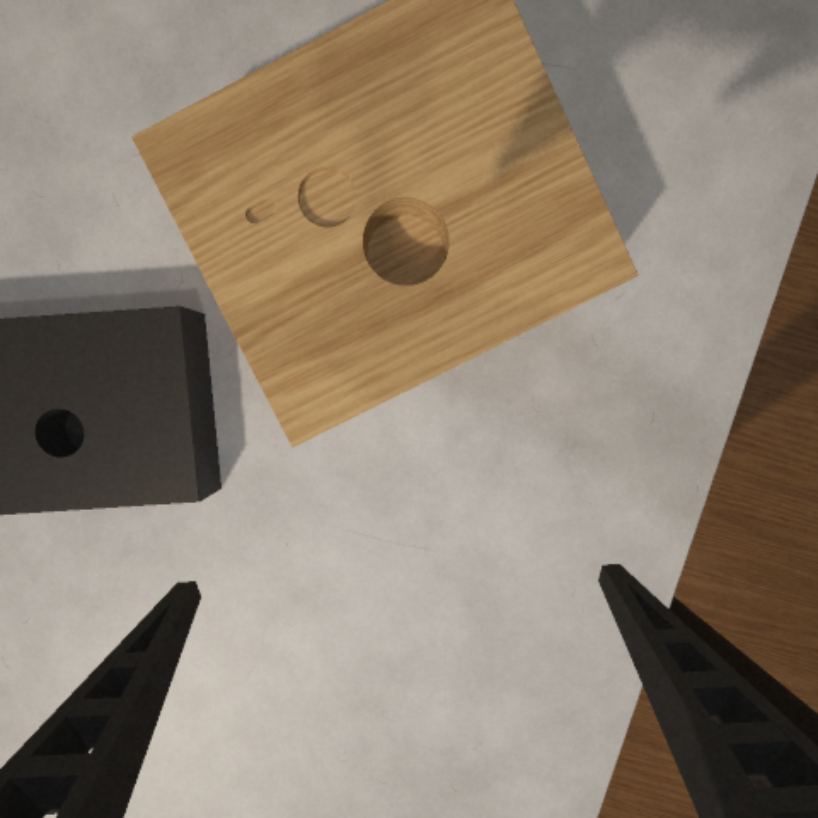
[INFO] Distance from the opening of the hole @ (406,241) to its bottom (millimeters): 27 mm
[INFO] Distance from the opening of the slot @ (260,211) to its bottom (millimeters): 3 mm
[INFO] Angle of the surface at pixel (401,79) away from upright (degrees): 90 deg
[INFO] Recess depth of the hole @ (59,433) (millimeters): 25 mm
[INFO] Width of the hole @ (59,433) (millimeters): 30 mm
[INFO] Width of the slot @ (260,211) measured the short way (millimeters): 9 mm
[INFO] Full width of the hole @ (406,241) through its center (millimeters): 44 mm
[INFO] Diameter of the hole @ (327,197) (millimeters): 30 mm
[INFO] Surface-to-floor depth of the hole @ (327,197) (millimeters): 5 mm
